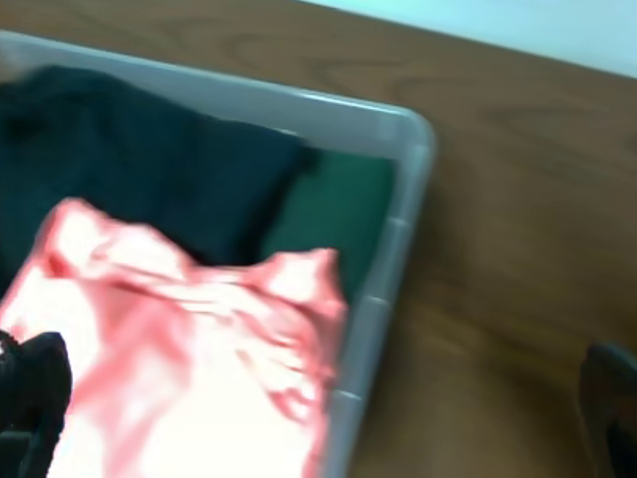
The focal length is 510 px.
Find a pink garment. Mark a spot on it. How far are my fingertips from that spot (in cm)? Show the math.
Where the fingertips would meet: pixel (321, 379), depth ~ 9.5 cm
Pink garment: pixel (176, 344), depth ~ 26.1 cm
Forward = object depth - fingertip depth = 26.1 - 9.5 = 16.6 cm
Right of the fingertips ~ -7.4 cm
Down from the fingertips ~ 4.3 cm
Straight-line distance = sqrt(forward**2 + right**2 + down**2) = sqrt(16.6**2 + (-7.4)**2 + 4.3**2) = 18.7 cm
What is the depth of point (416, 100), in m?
0.534
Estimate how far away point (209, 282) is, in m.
0.283
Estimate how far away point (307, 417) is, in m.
0.242
